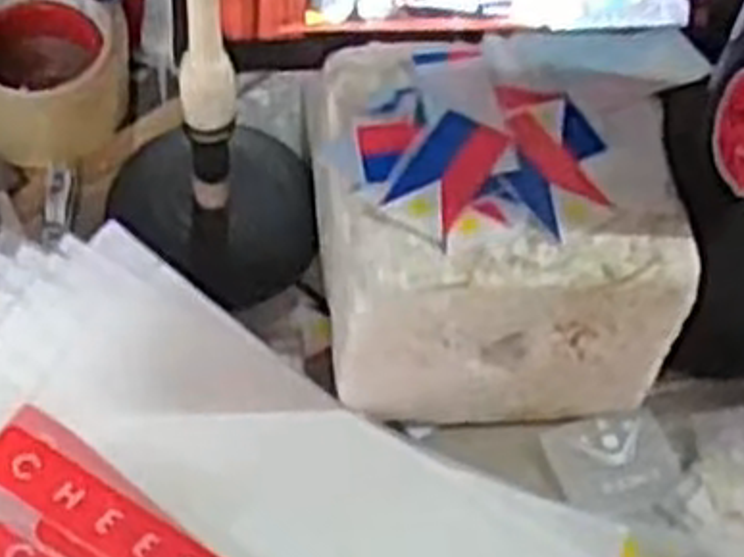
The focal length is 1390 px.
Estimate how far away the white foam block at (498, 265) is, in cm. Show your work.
Endpoints: (320, 248), (698, 248)
Actual span ≈ 17.4 cm
Apparent span = 698 − 320 = 378 px
Depth = focal length × actual span ÷ apparent span = 1390 × 17.4 ÷ 378 = 64.0 cm
